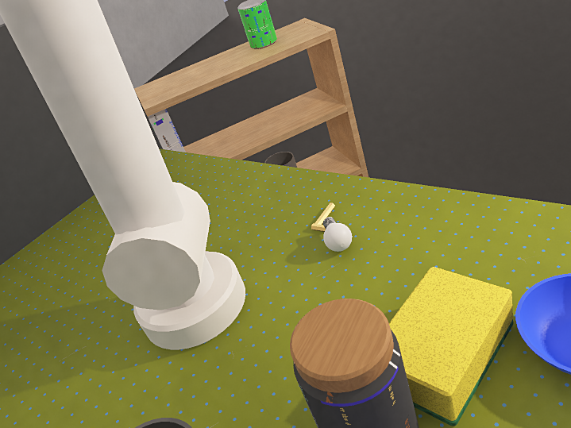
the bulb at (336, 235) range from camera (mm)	546
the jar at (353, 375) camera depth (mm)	293
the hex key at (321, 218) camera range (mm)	610
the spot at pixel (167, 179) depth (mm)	461
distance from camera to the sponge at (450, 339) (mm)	388
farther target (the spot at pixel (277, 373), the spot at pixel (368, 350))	spot at pixel (277, 373)
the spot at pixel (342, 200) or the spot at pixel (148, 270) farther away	spot at pixel (342, 200)
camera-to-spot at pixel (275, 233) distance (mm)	624
